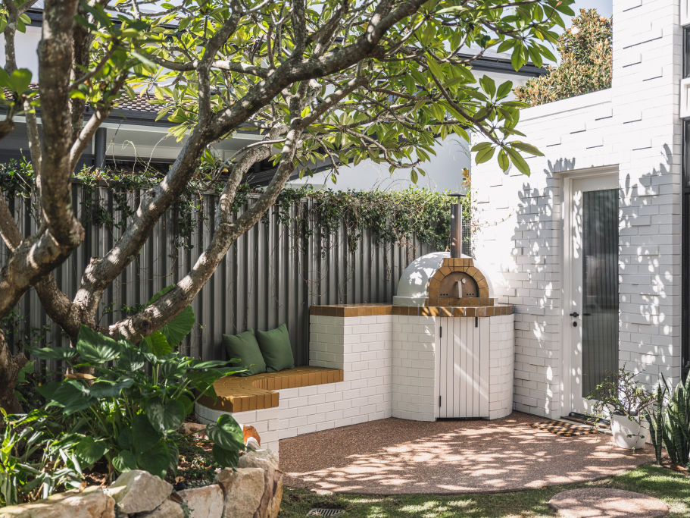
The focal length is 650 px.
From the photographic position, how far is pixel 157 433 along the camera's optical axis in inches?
129

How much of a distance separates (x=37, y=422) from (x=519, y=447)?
153 inches

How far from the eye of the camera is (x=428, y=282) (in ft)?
22.0

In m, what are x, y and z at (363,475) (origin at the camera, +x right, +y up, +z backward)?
(0.14, -1.62, -4.82)

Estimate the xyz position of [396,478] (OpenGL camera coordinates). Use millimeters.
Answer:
(380, -1615, -4765)

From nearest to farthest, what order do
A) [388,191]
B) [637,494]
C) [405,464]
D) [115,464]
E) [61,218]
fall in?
[61,218], [115,464], [637,494], [405,464], [388,191]

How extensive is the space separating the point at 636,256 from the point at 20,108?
5064mm

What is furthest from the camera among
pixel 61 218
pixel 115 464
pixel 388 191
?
pixel 388 191

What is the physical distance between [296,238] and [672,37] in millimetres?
3842

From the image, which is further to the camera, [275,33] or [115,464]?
[275,33]

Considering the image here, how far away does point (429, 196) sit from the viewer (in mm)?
7644

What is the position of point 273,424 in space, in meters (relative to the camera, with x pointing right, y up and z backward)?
(-0.54, -1.24, -4.86)

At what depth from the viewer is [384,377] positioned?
675 centimetres

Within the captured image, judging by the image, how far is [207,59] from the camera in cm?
325

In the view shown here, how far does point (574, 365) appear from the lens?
6553 millimetres

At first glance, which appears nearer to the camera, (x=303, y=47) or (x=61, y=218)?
(x=61, y=218)

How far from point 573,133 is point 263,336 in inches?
142

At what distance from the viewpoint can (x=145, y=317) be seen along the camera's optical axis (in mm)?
3704

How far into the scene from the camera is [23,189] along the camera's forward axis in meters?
4.84

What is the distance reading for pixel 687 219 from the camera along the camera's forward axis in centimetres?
536

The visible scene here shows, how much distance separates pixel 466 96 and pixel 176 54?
4931mm

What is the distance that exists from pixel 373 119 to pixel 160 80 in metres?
1.58

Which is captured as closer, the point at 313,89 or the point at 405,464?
the point at 313,89
